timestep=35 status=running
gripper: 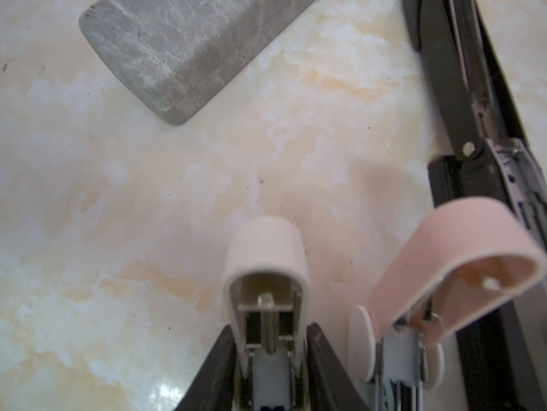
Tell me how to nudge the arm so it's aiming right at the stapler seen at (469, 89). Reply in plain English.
To point right at the stapler seen at (469, 89), I need to shift 10.1 cm to the right and 8.4 cm up.

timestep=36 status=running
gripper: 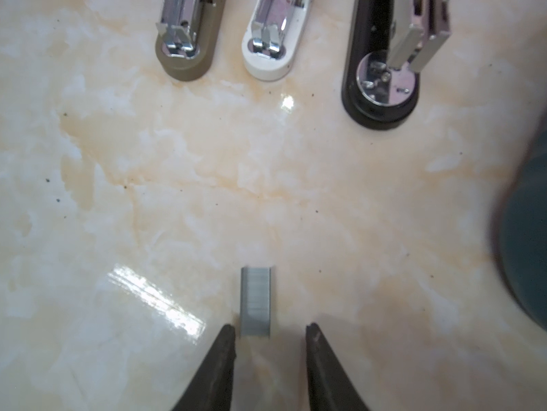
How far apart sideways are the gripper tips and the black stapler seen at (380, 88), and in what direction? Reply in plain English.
To line the gripper up with the black stapler seen at (380, 88), it needs to move 5.5 cm to the right.

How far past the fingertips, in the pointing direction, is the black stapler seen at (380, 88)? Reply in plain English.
The forward distance from the fingertips along the gripper's pointing direction to the black stapler seen at (380, 88) is 6.0 cm.

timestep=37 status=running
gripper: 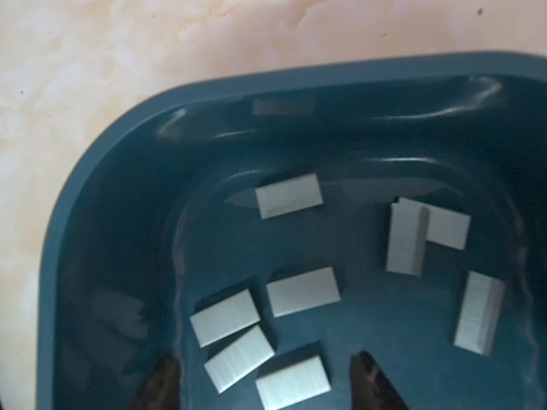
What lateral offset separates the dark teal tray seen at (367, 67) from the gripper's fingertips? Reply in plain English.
Centering the tool tip on the dark teal tray seen at (367, 67) calls for a sideways translation of 2.8 cm to the right.

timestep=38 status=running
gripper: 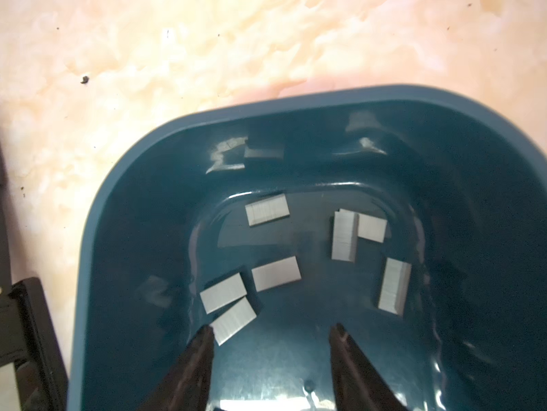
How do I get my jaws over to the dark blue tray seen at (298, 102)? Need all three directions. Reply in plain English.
The move that takes the tool tip to the dark blue tray seen at (298, 102), in its own frame, is 1.2 cm to the right, 8.1 cm up and 2.9 cm forward.

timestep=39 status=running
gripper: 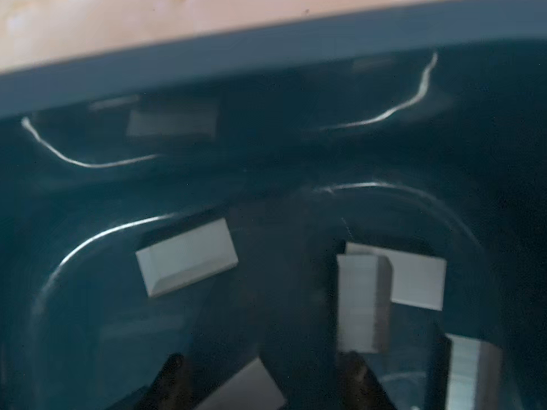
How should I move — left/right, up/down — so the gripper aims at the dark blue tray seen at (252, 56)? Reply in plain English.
To face the dark blue tray seen at (252, 56) head-on, the hand should translate 0.0 cm to the left and 7.8 cm up.

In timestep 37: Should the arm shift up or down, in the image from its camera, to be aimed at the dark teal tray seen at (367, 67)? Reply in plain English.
To aim directly at the dark teal tray seen at (367, 67), the end effector must shift, in its own camera frame, up.

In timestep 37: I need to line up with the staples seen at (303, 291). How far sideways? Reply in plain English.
I need to move sideways to line up with the staples seen at (303, 291), and the move is 1.8 cm to the right.

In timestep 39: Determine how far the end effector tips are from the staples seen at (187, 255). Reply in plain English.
From the end effector fingertips to the staples seen at (187, 255) it is 3.3 cm.

